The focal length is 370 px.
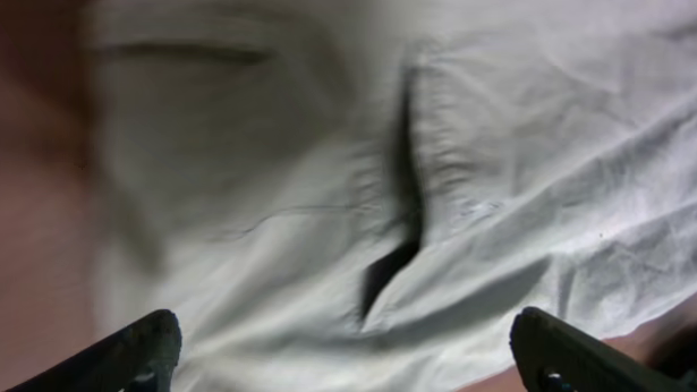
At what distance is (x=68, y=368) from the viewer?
0.201 feet

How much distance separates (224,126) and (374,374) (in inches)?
6.22

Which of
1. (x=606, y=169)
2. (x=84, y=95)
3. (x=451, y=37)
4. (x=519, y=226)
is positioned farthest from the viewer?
(x=606, y=169)

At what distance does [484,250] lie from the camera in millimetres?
225

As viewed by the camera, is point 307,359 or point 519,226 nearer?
point 307,359

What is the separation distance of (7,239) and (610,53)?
0.33m

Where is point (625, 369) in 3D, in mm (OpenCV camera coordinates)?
(49, 31, 64)

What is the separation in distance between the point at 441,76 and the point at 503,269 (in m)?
0.13

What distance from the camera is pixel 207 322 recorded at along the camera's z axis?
0.16m

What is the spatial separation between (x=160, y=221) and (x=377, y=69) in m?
0.12

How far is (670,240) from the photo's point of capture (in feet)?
1.04

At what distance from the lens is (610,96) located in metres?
0.24

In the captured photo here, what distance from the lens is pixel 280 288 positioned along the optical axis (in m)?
0.17

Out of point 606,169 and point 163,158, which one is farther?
point 606,169

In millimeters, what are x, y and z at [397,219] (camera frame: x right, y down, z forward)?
(25, 12, 193)

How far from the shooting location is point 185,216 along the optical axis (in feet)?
0.49

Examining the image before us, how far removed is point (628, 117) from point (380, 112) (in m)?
0.20

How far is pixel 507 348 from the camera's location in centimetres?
25.4

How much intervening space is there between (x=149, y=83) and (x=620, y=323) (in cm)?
38.4

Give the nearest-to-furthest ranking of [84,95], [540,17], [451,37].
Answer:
[84,95], [451,37], [540,17]

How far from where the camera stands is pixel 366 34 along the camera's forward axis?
0.541 ft

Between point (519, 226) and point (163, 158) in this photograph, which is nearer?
point (163, 158)

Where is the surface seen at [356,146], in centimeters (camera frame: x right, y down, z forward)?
(0.4, -2.3, 17.5)
